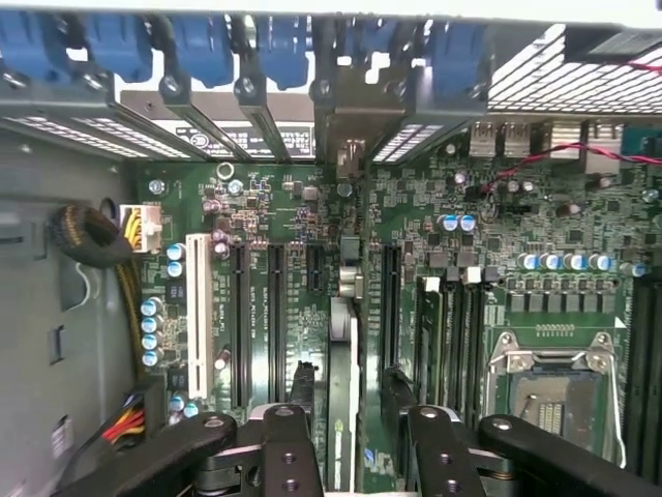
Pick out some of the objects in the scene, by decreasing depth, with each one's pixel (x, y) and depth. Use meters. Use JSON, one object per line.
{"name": "green computer motherboard", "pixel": [514, 299], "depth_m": 0.221}
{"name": "white power connector", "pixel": [142, 224], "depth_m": 0.195}
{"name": "black cable bundle", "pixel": [82, 233], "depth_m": 0.157}
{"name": "blue plastic clip", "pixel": [362, 39], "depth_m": 0.101}
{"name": "blue plastic clip", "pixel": [456, 53], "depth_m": 0.096}
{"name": "blue plastic clip", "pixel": [281, 41], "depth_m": 0.094}
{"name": "blue plastic clip", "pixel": [32, 45], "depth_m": 0.094}
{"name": "blue plastic clip", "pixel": [120, 45], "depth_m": 0.094}
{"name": "blue plastic clip", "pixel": [202, 41], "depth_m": 0.093}

